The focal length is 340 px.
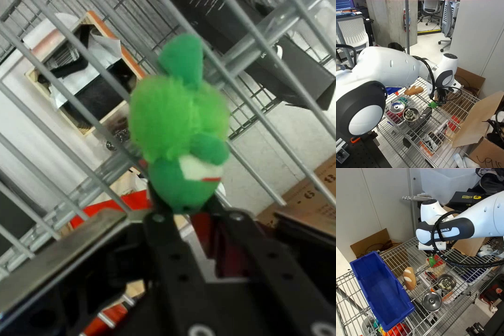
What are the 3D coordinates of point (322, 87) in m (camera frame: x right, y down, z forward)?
(0.285, -0.150, 0.686)

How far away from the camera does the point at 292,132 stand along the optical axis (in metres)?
0.941

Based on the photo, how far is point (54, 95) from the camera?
52.0cm

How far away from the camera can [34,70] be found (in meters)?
0.544

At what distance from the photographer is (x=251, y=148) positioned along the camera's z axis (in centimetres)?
93.8

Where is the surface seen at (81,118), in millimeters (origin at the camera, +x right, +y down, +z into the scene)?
(-138, -80, 534)

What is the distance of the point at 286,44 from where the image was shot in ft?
2.104

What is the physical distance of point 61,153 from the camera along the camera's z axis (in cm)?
59.4

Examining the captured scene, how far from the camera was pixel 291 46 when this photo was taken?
64.0 centimetres

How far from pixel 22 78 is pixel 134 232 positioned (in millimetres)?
513

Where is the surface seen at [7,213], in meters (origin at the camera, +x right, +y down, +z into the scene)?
(-0.290, 0.084, 0.589)

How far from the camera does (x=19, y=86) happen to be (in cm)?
55.4

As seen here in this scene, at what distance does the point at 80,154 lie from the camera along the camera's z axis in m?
0.610
